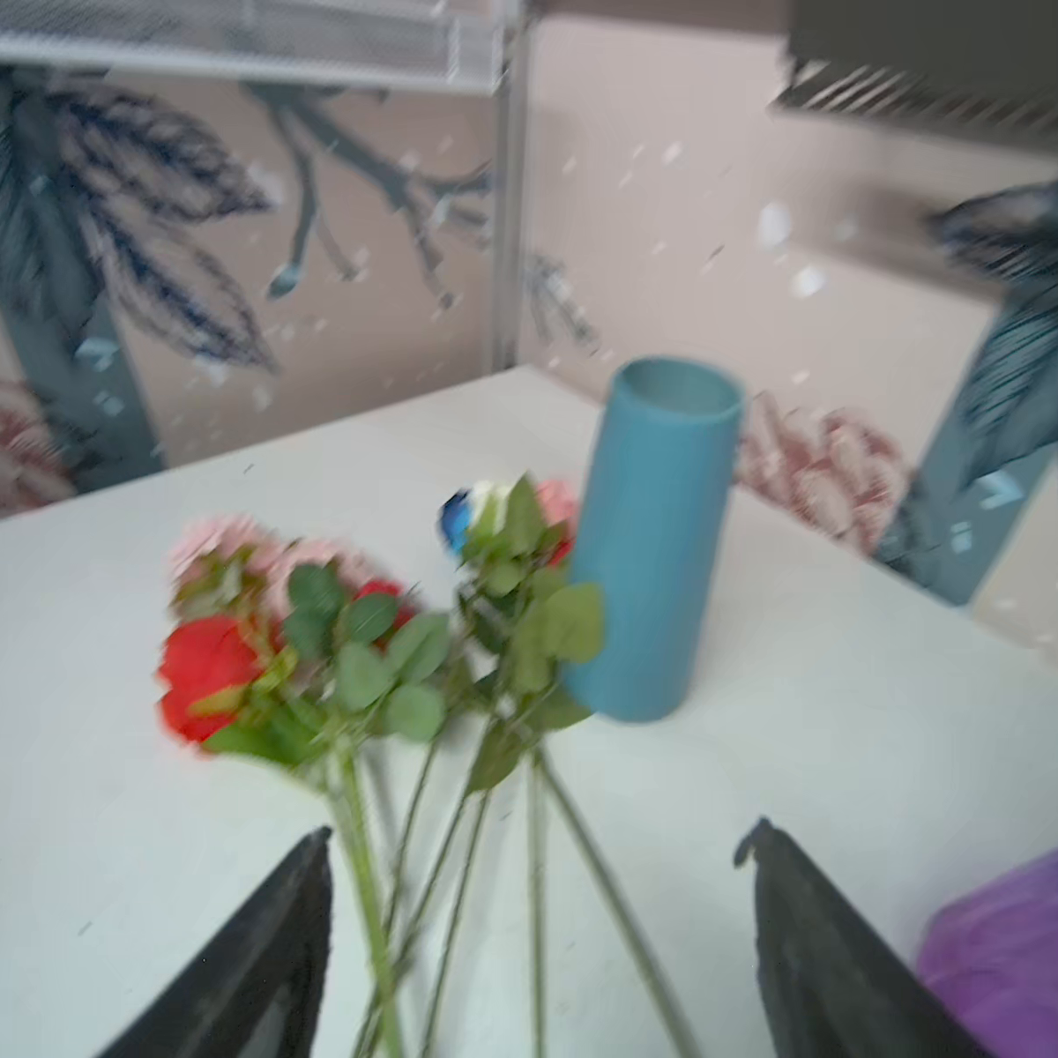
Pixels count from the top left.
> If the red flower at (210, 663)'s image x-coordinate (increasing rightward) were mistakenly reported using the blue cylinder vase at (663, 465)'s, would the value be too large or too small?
Too large
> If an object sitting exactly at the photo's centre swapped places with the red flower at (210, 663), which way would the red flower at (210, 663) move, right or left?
Right
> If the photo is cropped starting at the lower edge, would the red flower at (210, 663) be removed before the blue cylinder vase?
Yes
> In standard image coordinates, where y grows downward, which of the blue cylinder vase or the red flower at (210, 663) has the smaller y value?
The blue cylinder vase
